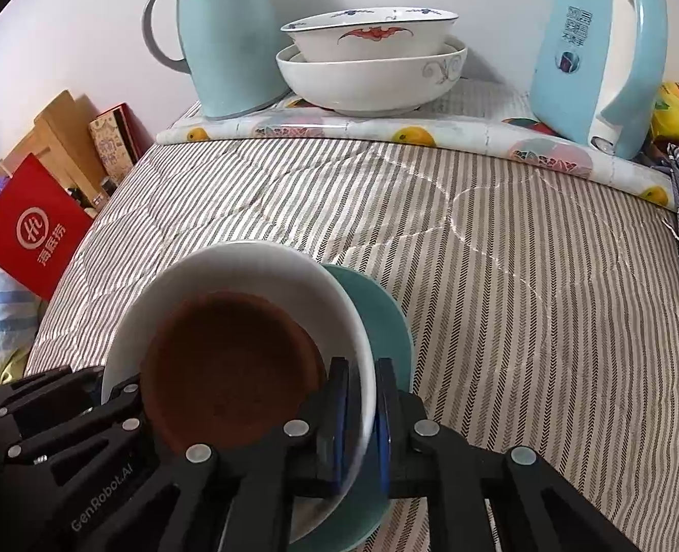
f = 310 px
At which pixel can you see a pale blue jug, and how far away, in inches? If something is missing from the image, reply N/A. 224,38, 10.3in
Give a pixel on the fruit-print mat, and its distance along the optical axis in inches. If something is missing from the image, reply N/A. 457,137, 9.2in
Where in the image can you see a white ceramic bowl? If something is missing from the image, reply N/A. 252,267
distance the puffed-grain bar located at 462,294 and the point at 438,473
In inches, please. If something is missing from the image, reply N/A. N/A
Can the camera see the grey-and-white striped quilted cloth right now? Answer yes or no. Yes
